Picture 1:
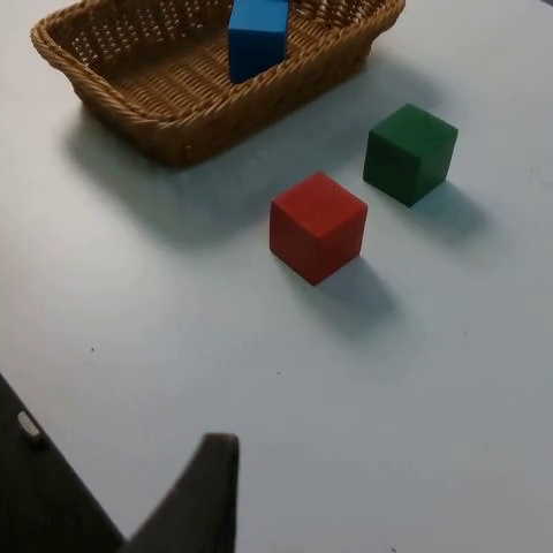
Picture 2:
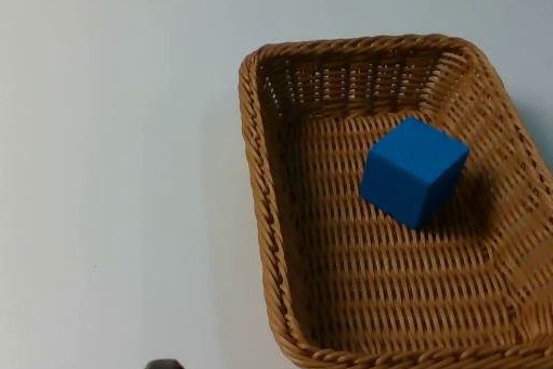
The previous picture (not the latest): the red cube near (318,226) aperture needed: 0.074 metres
